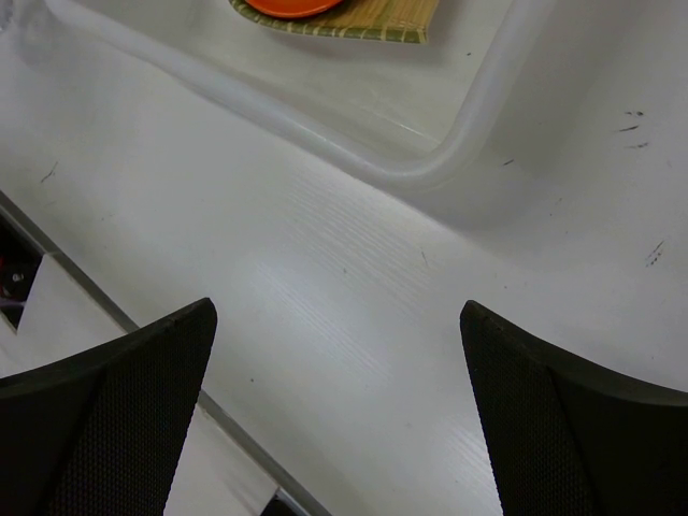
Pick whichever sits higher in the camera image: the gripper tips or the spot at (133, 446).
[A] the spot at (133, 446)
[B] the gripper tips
B
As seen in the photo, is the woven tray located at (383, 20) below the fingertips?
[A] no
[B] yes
A
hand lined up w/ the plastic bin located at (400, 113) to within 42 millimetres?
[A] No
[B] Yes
A
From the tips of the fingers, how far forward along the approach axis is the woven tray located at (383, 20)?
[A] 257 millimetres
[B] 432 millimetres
A
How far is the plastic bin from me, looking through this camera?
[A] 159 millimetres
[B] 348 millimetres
B
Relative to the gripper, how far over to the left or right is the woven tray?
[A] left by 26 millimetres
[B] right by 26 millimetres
B
